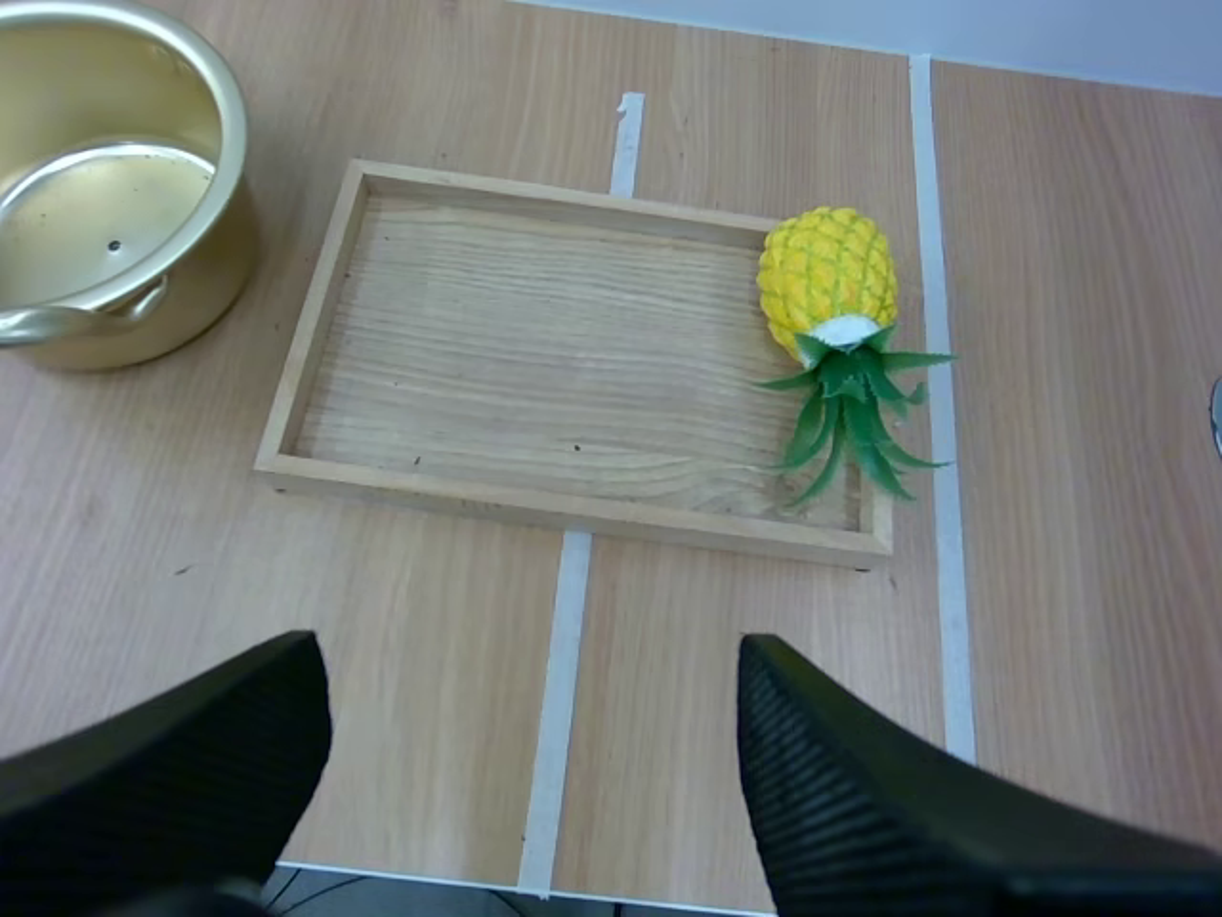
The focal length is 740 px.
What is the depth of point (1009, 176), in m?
0.405
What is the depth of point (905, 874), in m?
0.063
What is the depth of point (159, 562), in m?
0.304
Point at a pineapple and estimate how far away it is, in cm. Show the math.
Position in the image: (825, 277)
Opposite edges: (848, 209), (864, 470)
Size in the image = √((864 − 848)² + (470 − 209)²) = 261 px
Real size ≈ 11.0 cm
Distance from the camera = focal length × real size / size in the image = 740 × 11.0 / 261 = 31.2 cm
